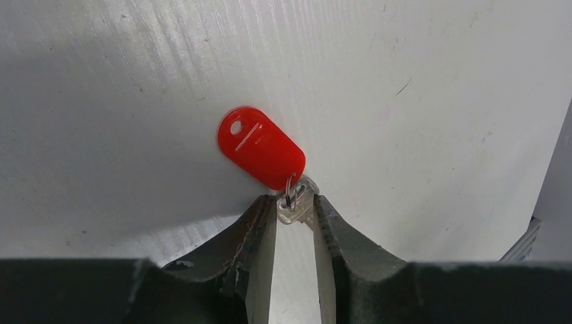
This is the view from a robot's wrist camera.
- Of the spot at pixel (56, 254) and the spot at pixel (191, 271), which has the smaller depth?
- The spot at pixel (191, 271)
- Which is the closer of the two, the spot at pixel (282, 193) or the spot at pixel (212, 67)?
- The spot at pixel (212, 67)
- Is the spot at pixel (466, 145) in front of the spot at pixel (533, 196), as seen from the camera?
- Yes
- what depth is the spot at pixel (493, 115) at
Use centimeters.
- 25.4 cm
